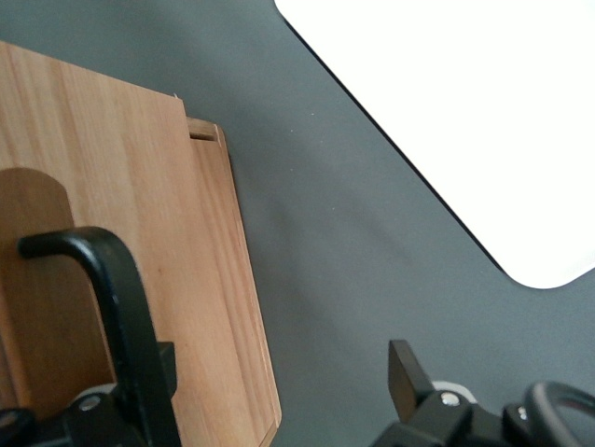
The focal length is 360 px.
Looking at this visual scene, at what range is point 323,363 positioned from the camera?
39.3cm

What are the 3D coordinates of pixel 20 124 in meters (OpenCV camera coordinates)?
(-0.100, -0.036, 0.130)

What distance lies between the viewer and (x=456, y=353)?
346mm

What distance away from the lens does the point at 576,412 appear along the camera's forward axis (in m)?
0.319

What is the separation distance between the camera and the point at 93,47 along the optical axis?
0.418 m

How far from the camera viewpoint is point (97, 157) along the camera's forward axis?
0.160 metres

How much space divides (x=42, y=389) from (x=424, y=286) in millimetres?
308

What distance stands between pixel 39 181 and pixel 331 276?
0.930 feet

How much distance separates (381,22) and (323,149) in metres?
0.123

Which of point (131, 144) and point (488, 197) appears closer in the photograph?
point (131, 144)

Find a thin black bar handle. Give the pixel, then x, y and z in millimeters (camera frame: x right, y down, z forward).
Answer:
[116, 307], at (-51, 24, 102)

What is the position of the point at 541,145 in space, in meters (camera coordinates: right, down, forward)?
(0.204, -0.066, 0.295)

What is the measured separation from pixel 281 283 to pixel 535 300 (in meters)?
0.244

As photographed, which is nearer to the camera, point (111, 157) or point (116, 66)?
point (111, 157)

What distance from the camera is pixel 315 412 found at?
1.333 ft

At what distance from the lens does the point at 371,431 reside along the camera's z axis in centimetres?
38.8

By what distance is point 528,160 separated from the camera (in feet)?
0.983

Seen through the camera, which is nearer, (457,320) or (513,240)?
(513,240)
